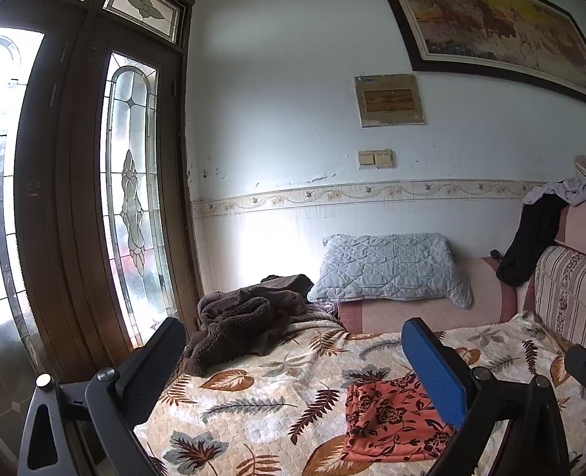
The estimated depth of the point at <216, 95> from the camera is 134 centimeters.
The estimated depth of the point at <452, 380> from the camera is 6 centimeters.
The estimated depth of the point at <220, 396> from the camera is 59 centimeters.
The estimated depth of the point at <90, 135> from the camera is 75 centimeters.
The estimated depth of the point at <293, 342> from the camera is 89 centimeters.
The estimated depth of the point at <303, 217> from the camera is 132 centimeters.
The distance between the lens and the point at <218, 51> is 129 centimeters.
